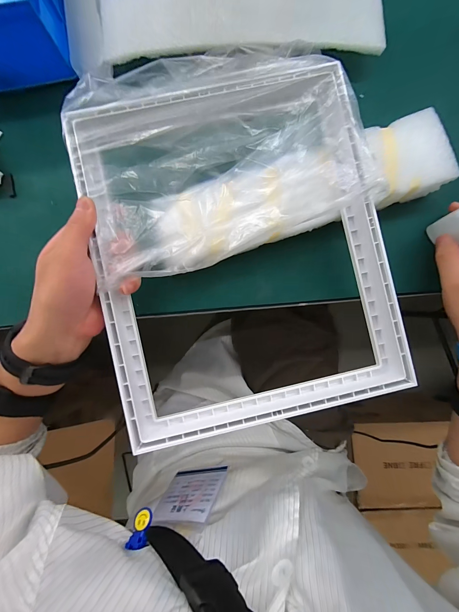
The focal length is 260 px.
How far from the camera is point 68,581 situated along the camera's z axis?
176mm

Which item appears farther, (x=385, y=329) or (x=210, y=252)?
(x=385, y=329)

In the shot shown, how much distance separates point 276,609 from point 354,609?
0.058 meters

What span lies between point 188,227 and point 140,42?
0.254m

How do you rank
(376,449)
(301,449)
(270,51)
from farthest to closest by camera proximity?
(376,449), (301,449), (270,51)

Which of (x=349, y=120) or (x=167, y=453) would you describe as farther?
(x=167, y=453)

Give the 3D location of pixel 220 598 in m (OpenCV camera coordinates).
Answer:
(-0.006, 0.200, 0.180)

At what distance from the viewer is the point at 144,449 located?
24.1 cm

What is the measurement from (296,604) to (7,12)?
1.893 feet

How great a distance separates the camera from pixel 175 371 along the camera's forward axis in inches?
20.01

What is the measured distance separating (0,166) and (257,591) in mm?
513

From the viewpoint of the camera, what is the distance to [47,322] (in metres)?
0.215

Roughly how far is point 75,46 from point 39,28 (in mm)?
45

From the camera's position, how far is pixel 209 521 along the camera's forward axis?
25.8 centimetres

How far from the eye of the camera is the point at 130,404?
241mm

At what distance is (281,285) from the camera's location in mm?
312

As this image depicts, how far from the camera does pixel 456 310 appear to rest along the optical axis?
272 millimetres

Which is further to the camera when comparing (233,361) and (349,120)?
(233,361)

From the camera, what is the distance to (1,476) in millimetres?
226

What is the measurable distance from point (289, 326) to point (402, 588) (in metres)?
0.277

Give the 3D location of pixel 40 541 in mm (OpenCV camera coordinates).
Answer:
(-135, 168, 188)

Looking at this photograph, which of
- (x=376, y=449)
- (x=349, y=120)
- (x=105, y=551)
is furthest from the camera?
(x=376, y=449)

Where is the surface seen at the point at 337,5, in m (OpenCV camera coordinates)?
(0.127, -0.355, 0.310)
